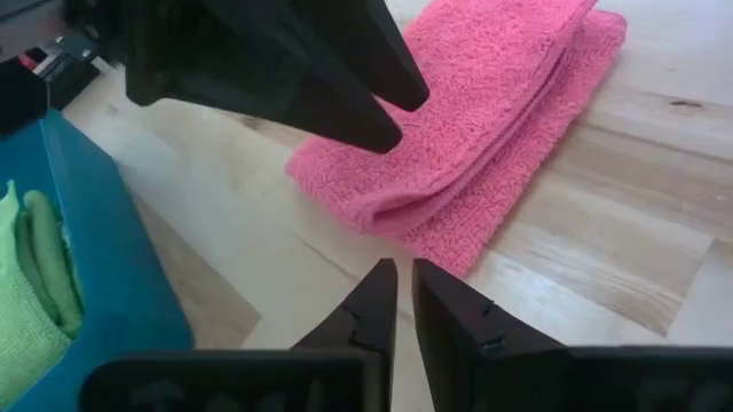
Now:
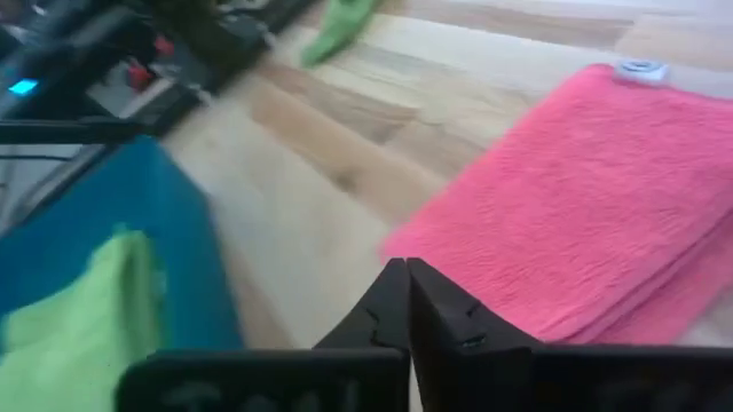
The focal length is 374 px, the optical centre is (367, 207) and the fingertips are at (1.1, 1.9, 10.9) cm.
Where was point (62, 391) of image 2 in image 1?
out of view
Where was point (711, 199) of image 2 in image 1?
[540, 64]
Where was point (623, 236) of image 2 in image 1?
[482, 108]
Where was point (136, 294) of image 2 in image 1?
[36, 245]
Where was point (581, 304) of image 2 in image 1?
[449, 167]
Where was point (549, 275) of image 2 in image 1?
[426, 150]
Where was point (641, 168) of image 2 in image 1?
[493, 55]
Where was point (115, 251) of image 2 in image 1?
[7, 210]
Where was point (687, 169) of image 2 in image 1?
[524, 48]
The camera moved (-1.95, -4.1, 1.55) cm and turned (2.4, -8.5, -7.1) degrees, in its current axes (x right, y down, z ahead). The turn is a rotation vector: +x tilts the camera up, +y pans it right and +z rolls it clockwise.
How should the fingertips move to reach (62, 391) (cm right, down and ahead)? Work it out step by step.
In image 1: out of view, so can't triangulate
Depth ≈ 17.9 cm
Right of the camera ≈ -14.8 cm
Down from the camera ≈ 8.9 cm
From the fingertips = (right, down, depth) − fingertips = (-14.8, 8.9, 17.9) − (1.1, 1.9, 10.9) = (-15.9, 7.0, 7.0) cm
Between the fingers? no
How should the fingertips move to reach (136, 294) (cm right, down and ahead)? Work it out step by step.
In image 1: (36, 245)
Lens distortion: small
Without the rotation = (36, 245) rotated by (-2.4, 8.5, 7.1) degrees = (121, 222)
Parallax in y = 222 − 294 = -72 px
Pixels from centre = 222 − 207 = 15 px
Depth = (focal length × move down − pixels from centre × move ahead) / parallax = (374 × (-4.1) − 15 × 1.55) / (-72) = (-1533.4 − 23.25) / (-72) = -1556.65 / (-72) = 21.6 cm
Right of the camera ≈ -13.5 cm
Down from the camera ≈ 5.1 cm
From the fingertips = (right, down, depth) − fingertips = (-13.5, 5.1, 21.6) − (1.1, 1.9, 10.9) = (-14.6, 3.2, 10.7) cm
Between the fingers? no
